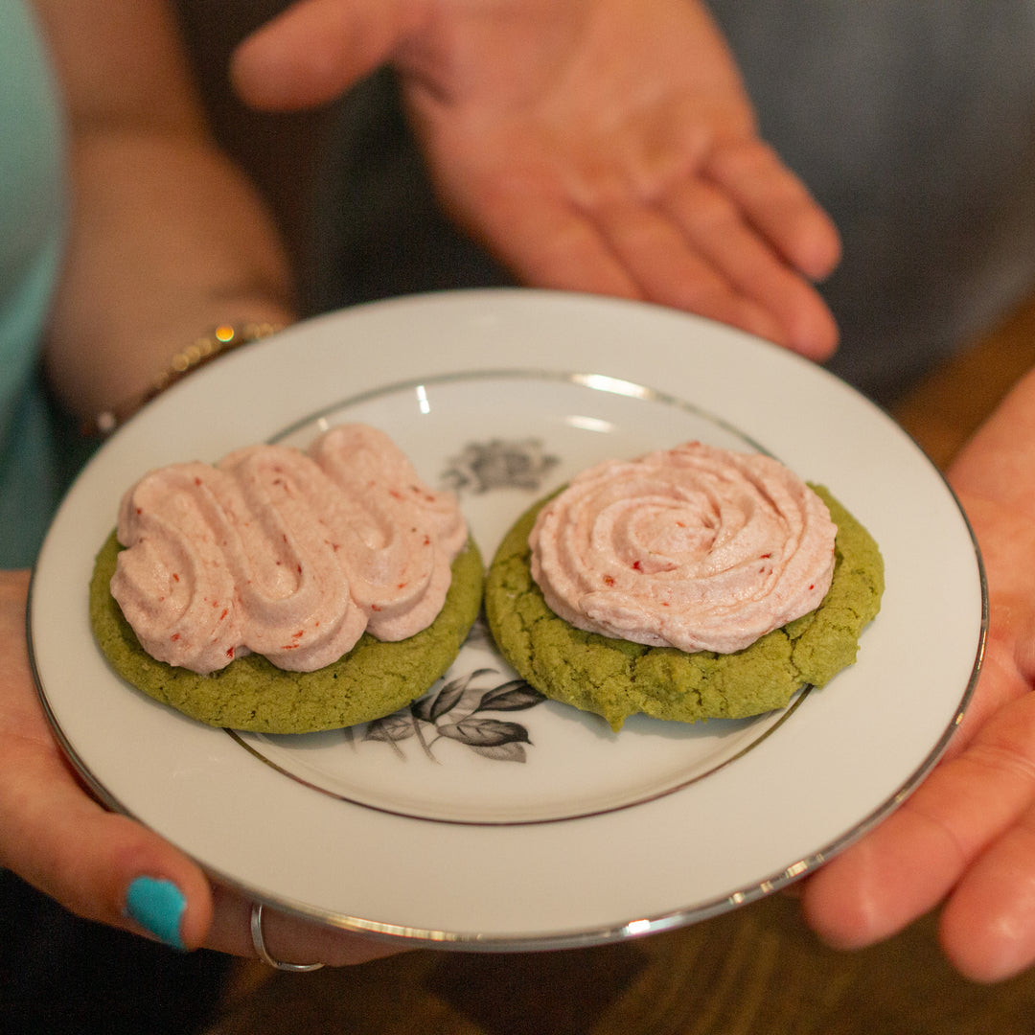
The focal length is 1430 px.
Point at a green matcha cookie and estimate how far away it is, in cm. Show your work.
Pixel: (669, 667)
Edge pixels: (501, 648), (862, 630)
Size in the image = √((862 - 501)² + (648 - 630)²) = 361 px
Actual size ≈ 7.2 cm
Depth = focal length × actual size / size in the image = 1430 × 7.2 / 361 = 28.5 cm
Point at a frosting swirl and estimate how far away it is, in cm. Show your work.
Pixel: (285, 552)
Edge pixels: (111, 583), (465, 527)
Size in the image = √((465 - 111)² + (583 - 527)²) = 358 px
Actual size ≈ 7.3 cm
Depth = focal length × actual size / size in the image = 1430 × 7.3 / 358 = 29.2 cm
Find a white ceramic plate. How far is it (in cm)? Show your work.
Pixel: (529, 769)
Edge pixels: (36, 668), (978, 609)
Size in the image = √((978 - 36)² + (668 - 609)²) = 944 px
Actual size ≈ 18.7 cm
Depth = focal length × actual size / size in the image = 1430 × 18.7 / 944 = 28.3 cm
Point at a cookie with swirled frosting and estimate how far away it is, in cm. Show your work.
Pixel: (684, 586)
Edge pixels: (486, 602), (883, 573)
Size in the image = √((883 - 486)² + (602 - 573)²) = 398 px
Actual size ≈ 8.0 cm
Depth = focal length × actual size / size in the image = 1430 × 8.0 / 398 = 28.7 cm
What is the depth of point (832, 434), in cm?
33.0
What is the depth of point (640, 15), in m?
0.454
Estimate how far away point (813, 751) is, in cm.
27.2
